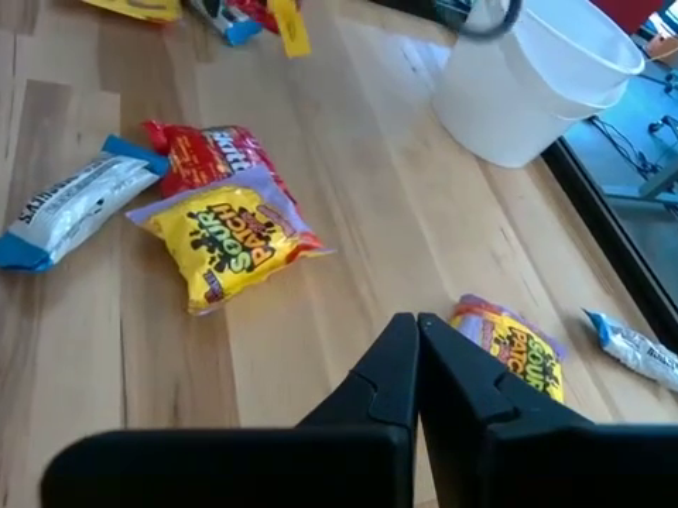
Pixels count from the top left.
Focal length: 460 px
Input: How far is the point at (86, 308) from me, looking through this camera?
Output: around 199 mm
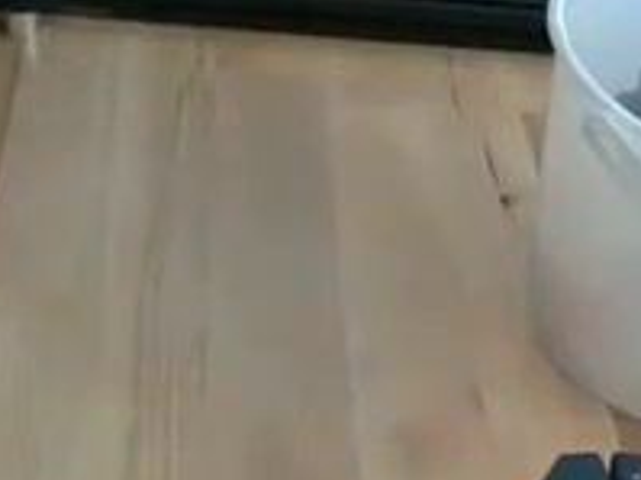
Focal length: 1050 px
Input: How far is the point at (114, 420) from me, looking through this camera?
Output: around 334 mm
